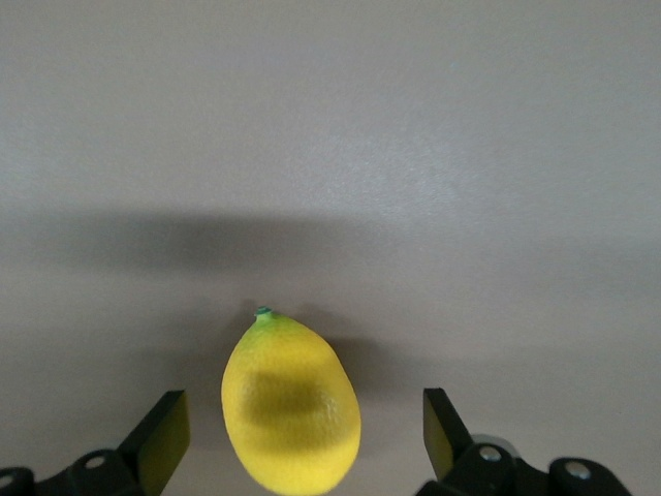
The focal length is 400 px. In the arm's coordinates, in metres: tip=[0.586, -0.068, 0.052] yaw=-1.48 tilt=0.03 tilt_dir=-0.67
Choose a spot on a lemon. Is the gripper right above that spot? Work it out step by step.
Lemon: pixel (292, 406)
Going straight down, the gripper lands at: (307, 386)
Gap right in the image: about -0.007 m
Gap up in the image: about -0.006 m
Image right, in the arm's axes = (cos(yaw), sin(yaw)) = (cos(-1.48), sin(-1.48)) = (0.091, -0.996)
Image up, in the arm's axes = (-sin(yaw), cos(yaw)) = (0.996, 0.091)
Move = gap right * image right + gap up * image up = -0.007 * (0.091, -0.996) + (-0.006) * (0.996, 0.091) = (-0.007, 0.006) m
Goal = tip + move = (0.586, -0.068) + (-0.007, 0.006) = (0.579, -0.062) m
Length of the move = sqrt((-0.007)^2 + 0.006^2) = 0.009 m
Lined up (within 0.02 m)? 0.009 < 0.02, so yes
